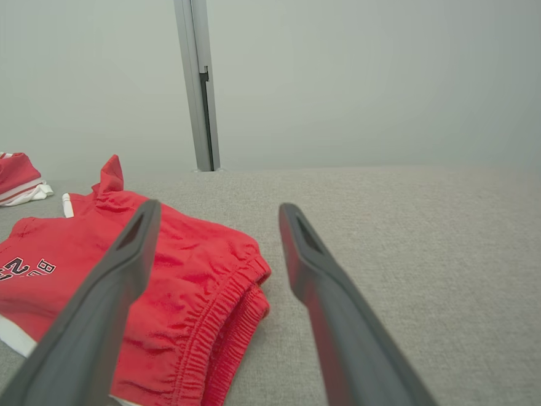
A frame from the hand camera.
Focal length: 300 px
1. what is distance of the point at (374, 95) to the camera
Close to 69.9cm.
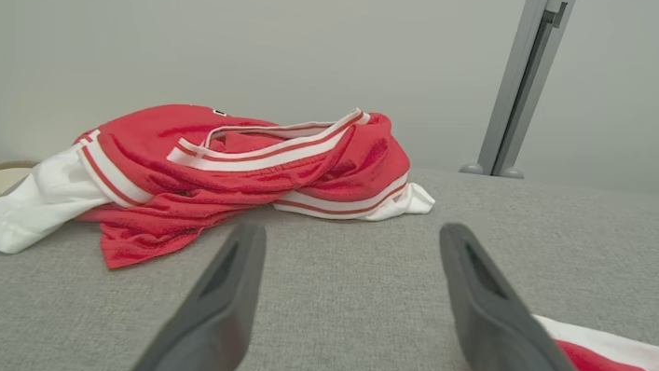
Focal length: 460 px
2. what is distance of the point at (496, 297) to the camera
Close to 7.8cm.
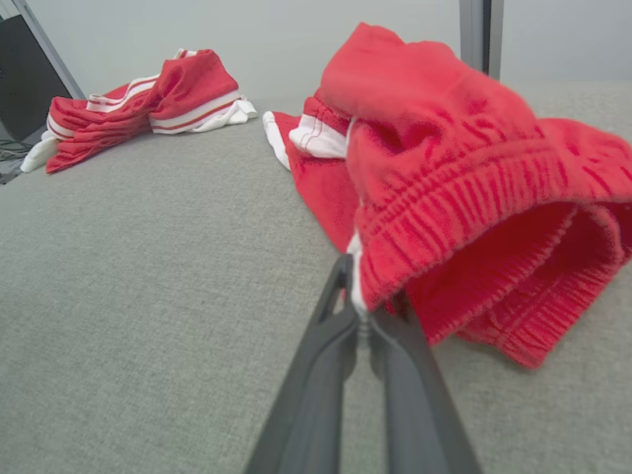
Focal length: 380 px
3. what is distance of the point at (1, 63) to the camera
Close to 177.0cm.
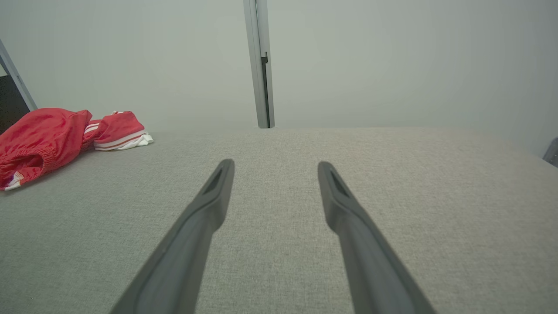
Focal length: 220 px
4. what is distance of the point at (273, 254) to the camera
Close to 20.8cm.
